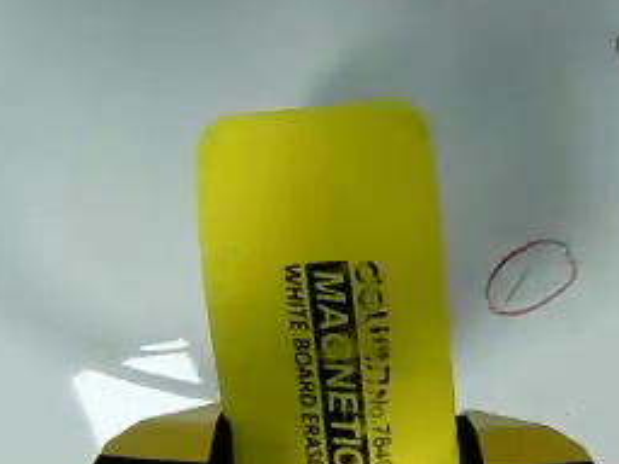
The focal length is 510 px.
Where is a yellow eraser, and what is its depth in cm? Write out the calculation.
Pixel: (320, 206)
Endpoints: (217, 358), (448, 340)
Size in pixels = sqrt((448 - 217)^2 + (358 - 340)^2) = 232 px
Actual size: about 4.5 cm
Distance from the camera = focal length * actual size / size in pixels = 510 * 4.5 / 232 = 9.9 cm
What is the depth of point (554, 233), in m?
0.198
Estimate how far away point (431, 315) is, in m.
0.095
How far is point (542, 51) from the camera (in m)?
0.203
